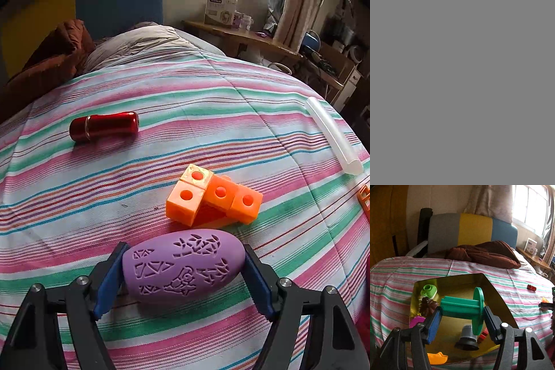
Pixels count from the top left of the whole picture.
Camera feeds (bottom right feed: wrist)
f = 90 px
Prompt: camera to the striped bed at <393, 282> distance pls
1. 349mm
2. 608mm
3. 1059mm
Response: 1

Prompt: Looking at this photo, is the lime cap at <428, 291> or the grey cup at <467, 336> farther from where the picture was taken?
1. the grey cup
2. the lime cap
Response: 2

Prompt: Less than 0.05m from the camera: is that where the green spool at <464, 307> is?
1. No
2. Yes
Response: 1

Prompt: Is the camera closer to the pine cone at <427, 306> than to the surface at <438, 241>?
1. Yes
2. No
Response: 1

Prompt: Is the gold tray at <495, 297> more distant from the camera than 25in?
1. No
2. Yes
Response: 1

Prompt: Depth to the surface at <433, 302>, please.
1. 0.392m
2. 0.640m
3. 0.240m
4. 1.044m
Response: 3

